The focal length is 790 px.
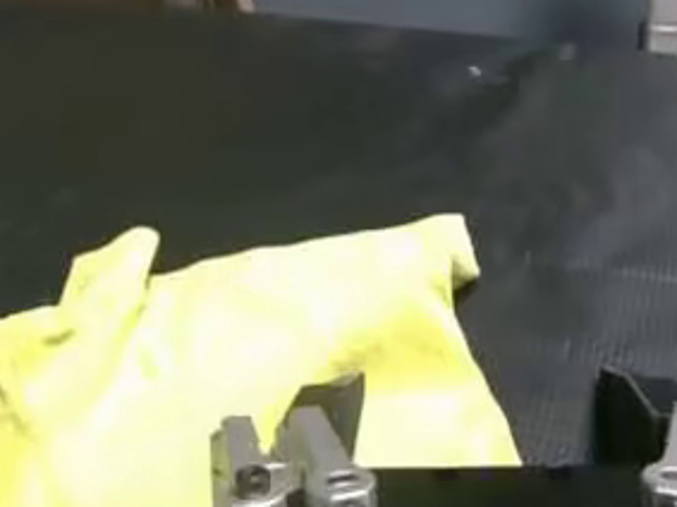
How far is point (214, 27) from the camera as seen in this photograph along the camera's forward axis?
426 mm

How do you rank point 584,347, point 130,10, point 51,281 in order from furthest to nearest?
point 130,10 → point 51,281 → point 584,347

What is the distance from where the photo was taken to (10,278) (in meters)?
0.312

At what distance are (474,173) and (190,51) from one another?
0.183 m

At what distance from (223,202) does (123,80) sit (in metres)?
0.122

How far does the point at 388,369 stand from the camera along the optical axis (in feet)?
0.832

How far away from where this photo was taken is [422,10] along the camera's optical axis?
210.3 cm

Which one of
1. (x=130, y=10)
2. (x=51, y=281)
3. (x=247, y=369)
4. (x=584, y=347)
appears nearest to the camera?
(x=584, y=347)

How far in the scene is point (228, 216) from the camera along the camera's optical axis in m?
0.313

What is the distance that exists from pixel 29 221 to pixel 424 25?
6.025 feet

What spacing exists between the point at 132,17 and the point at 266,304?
0.822 ft

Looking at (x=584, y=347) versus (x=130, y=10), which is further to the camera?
(x=130, y=10)

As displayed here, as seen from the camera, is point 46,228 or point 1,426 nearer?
point 1,426

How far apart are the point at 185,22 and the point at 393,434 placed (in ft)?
0.929

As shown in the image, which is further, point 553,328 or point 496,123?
point 496,123

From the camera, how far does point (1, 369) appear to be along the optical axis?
0.255 meters

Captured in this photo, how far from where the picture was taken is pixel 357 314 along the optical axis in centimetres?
26.3

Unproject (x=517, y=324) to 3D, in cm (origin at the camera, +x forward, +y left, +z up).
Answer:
(24.7, -5.8, -2.2)

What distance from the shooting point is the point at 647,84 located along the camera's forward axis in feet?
1.053

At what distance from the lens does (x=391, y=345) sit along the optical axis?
255mm

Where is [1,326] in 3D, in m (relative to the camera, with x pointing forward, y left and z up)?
(0.265, 0.104, -0.022)

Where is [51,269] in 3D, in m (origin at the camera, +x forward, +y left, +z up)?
(0.312, 0.106, -0.005)

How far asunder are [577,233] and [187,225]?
148 mm
